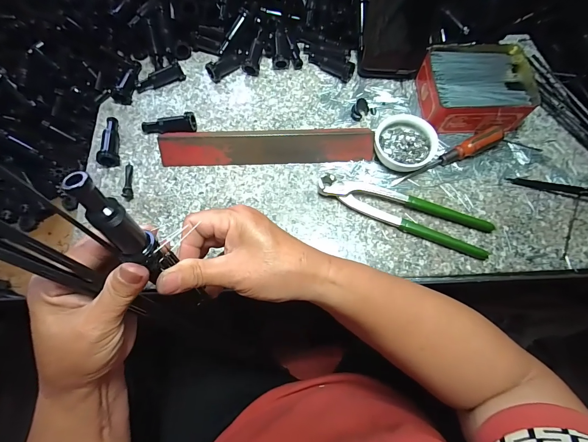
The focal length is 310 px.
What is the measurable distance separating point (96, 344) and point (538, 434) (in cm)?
29.7

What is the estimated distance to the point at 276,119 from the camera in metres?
0.41

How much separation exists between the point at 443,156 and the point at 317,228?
0.18m

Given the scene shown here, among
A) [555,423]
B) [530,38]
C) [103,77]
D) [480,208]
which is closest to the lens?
[555,423]

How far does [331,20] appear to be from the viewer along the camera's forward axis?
17.24 inches

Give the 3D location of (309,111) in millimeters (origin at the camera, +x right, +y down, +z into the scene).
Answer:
(22, -149, 418)

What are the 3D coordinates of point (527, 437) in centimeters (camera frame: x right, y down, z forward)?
(15.9, 14.7, 20.8)

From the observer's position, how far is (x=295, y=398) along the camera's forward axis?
371mm

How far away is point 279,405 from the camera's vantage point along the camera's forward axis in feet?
1.17

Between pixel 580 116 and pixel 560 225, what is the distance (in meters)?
0.16

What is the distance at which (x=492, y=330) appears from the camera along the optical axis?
0.872ft

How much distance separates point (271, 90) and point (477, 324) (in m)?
0.37

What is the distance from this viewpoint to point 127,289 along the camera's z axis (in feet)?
0.64

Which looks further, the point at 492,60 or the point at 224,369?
the point at 224,369

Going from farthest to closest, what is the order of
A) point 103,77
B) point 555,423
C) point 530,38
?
point 530,38
point 103,77
point 555,423

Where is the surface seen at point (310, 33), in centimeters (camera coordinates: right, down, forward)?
(2.4, -27.1, 44.5)

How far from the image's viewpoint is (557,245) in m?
0.35

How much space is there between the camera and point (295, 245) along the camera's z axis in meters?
0.23

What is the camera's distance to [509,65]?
0.41 meters

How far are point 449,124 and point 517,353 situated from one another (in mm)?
264

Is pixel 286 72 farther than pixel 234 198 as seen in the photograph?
Yes

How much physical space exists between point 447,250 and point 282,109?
0.28 meters

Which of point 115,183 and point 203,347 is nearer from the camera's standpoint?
point 115,183
